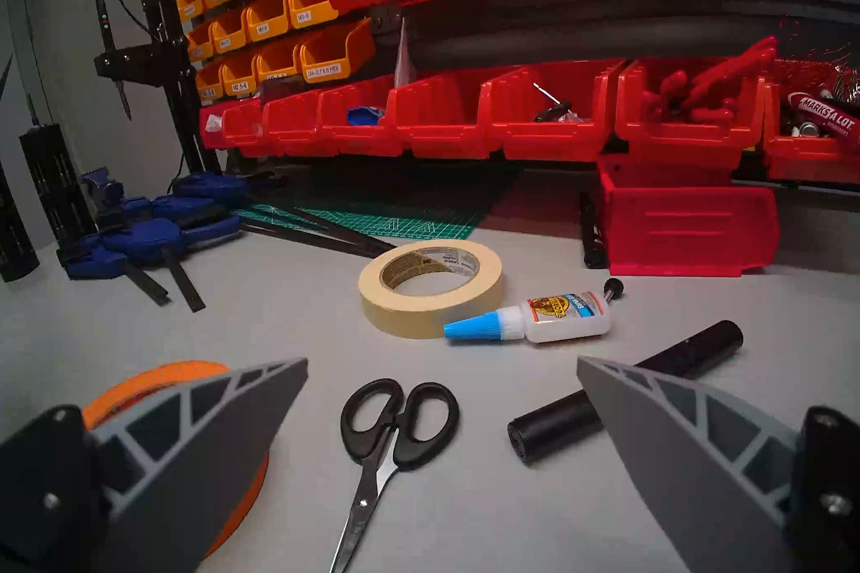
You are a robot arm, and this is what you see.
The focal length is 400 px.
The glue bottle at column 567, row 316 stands 2cm high.
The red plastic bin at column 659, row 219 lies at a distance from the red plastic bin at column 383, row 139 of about 28cm.
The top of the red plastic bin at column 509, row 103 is 15cm above the work surface.
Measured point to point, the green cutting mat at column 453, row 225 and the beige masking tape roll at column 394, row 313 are 20cm apart.
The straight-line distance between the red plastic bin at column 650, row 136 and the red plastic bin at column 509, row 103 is 13cm.
